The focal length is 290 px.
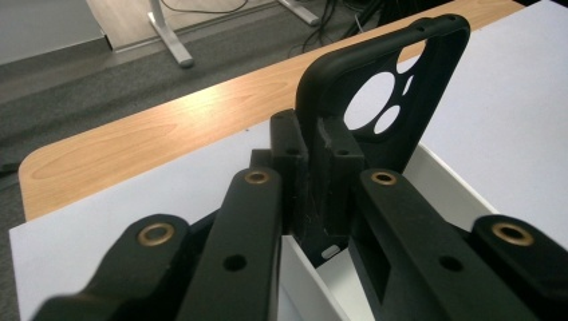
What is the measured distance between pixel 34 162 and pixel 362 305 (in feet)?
1.066

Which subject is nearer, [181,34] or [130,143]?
[130,143]

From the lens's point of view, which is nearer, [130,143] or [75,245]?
[75,245]

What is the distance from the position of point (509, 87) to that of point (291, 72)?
0.892 ft

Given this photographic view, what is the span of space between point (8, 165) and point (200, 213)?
1.279m

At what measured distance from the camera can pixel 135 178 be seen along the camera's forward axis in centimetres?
25.3

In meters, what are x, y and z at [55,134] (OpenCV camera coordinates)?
(-0.941, -0.109, 1.187)

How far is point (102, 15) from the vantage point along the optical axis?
1689 millimetres

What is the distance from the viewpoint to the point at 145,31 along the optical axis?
1.627 meters

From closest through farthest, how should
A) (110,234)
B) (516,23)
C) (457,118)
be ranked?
(110,234)
(457,118)
(516,23)

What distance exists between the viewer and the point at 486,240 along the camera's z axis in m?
0.060

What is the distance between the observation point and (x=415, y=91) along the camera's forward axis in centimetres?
14.6

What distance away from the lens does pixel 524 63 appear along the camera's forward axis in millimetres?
390

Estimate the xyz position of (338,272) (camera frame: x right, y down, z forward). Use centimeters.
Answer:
(3.9, 8.1, 21.0)

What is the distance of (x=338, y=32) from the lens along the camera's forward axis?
171.2 cm

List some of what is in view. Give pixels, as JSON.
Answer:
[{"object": "case", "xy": [389, 100]}]

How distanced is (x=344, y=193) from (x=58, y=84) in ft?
5.595

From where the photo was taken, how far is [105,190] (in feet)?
0.801
